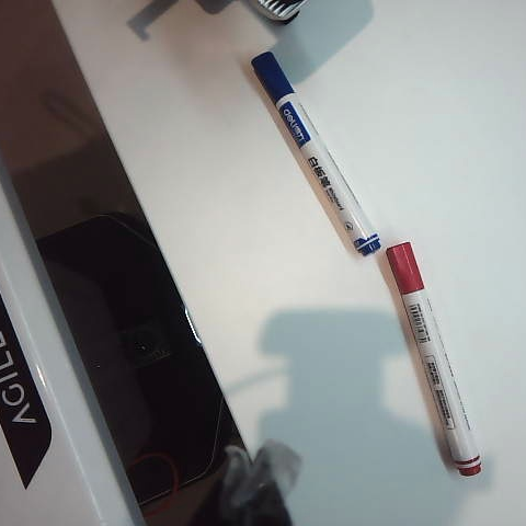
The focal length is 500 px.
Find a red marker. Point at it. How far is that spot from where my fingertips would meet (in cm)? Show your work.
Where the fingertips would meet: at (252, 455), depth ~ 9.6 cm
Red marker: at (400, 256), depth ~ 31.0 cm
Forward = object depth - fingertip depth = 31.0 - 9.6 = 21.4 cm
Right of the fingertips ~ 7.2 cm
Down from the fingertips ~ -4.0 cm
Total distance = sqrt(forward**2 + right**2 + down**2) = sqrt(21.4**2 + 7.2**2 + (-4.0)**2) = 22.9 cm
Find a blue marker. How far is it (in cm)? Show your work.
Location: (364, 238)
Edge pixels: (258, 55), (372, 252)
Apparent span = sqrt((372 - 258)**2 + (252 - 55)**2) = 228 px
Physical span ~ 14.5 cm
Depth = focal length * physical span / apparent span = 500 * 14.5 / 228 = 31.8 cm
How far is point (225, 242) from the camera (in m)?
0.320
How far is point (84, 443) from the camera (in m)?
0.307
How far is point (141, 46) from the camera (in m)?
0.330
